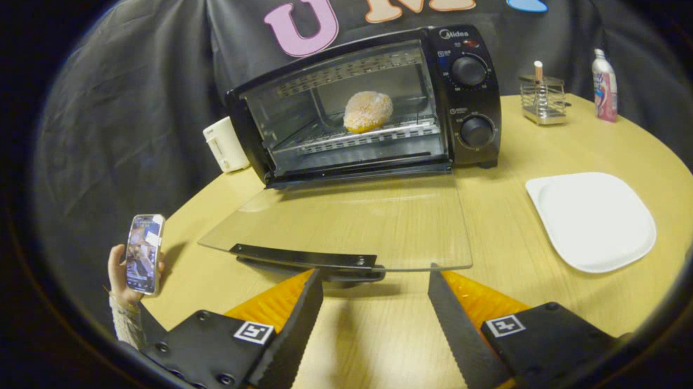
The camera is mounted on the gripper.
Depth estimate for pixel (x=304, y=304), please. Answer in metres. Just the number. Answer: 0.102
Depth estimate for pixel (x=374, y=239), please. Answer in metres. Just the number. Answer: 0.214
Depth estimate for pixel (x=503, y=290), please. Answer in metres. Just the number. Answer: 0.127
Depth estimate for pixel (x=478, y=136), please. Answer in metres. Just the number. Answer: 0.203
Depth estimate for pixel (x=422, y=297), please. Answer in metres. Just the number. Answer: 0.151
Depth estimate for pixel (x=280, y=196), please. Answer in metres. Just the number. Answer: 0.344
